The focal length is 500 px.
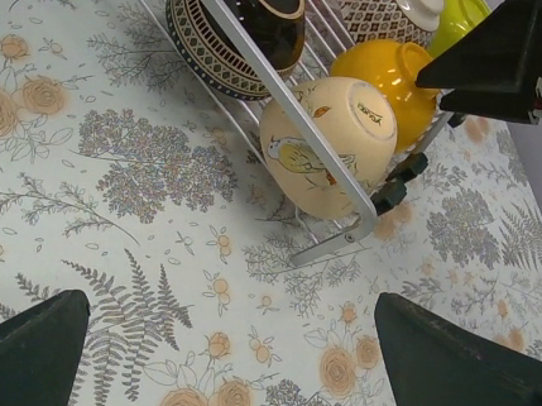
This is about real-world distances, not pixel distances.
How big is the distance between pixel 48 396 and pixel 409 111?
392 mm

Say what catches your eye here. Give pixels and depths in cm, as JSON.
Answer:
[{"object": "white lattice-patterned bowl", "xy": [384, 0], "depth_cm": 49.9}, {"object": "lime green bowl", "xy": [460, 18], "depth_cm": 57.2}]

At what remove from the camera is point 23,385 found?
0.328 ft

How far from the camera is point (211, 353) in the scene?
1.120 feet

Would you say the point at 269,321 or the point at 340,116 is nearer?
the point at 340,116

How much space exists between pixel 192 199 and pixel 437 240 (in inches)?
12.14

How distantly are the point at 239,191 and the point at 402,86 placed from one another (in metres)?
0.164

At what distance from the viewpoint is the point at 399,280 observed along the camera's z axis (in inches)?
19.61

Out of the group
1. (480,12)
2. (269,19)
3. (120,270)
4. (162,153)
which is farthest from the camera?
(480,12)

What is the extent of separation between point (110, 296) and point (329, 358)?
191 millimetres

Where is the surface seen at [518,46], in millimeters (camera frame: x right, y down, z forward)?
(177, -111, 375)

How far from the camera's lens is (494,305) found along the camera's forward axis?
0.588 m

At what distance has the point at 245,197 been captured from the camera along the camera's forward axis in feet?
1.356

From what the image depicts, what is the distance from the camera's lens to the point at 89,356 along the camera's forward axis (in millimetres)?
290

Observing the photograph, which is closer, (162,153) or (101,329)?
(101,329)

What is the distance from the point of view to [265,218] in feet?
1.372

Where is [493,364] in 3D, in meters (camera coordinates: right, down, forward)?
(0.040, 0.029, 0.090)

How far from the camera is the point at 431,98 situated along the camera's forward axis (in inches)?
17.86
